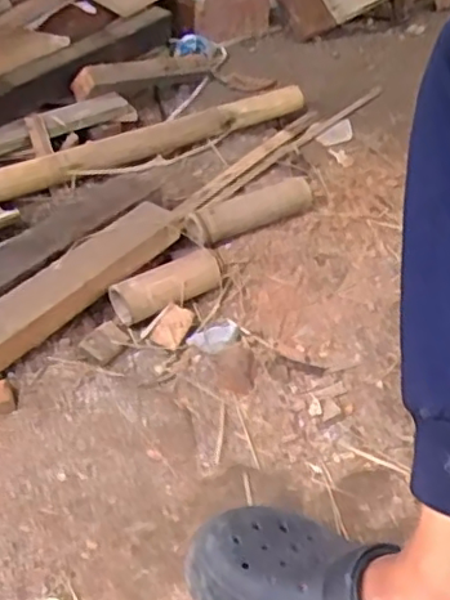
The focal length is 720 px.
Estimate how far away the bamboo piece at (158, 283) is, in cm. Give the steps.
Edge pixels: (114, 311), (220, 263)
True span ~ 14.8 cm
Apparent span = sqrt((220 - 114)**2 + (311 - 263)**2) = 116 px
Distance = focal length * true span / apparent span = 720 * 14.8 / 116 = 91.9 cm
